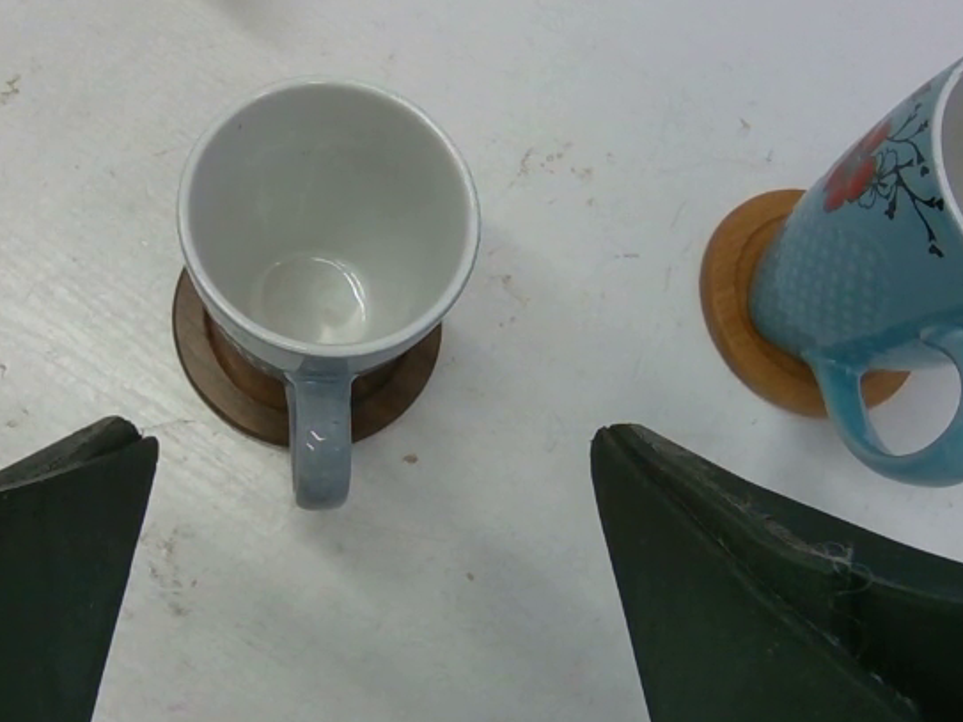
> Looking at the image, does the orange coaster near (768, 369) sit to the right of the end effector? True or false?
true
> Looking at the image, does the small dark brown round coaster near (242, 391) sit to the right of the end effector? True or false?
false
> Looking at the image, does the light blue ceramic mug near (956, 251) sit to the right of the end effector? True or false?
true
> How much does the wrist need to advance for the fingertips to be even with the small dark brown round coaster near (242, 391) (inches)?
2.6
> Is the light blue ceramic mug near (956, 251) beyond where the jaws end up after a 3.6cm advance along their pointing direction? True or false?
true
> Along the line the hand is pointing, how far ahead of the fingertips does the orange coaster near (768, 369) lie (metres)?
0.091
